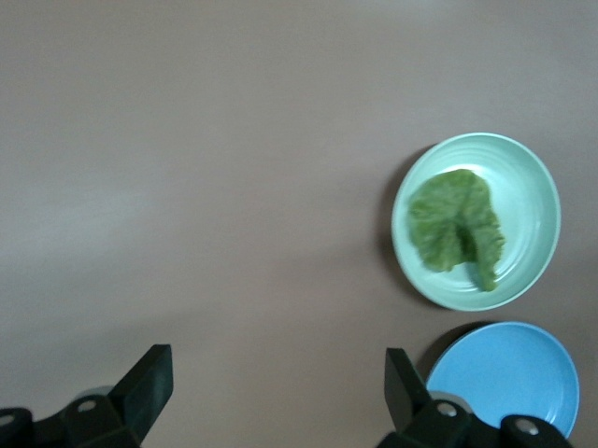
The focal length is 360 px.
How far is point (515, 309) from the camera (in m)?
0.440
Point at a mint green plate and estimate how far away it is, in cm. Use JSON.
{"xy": [533, 187], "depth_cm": 41.3}
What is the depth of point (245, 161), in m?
0.388
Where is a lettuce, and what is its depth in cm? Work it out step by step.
Pixel: (455, 227)
Opposite edges: (414, 247), (498, 222)
Apparent span = √((498 - 414)² + (247 - 222)²) = 88 px
Actual span ≈ 10.2 cm
Depth = focal length · actual span / apparent span = 360 · 10.2 / 88 = 41.7 cm
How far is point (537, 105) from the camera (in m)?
0.425
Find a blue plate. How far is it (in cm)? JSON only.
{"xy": [514, 373], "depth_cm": 43.6}
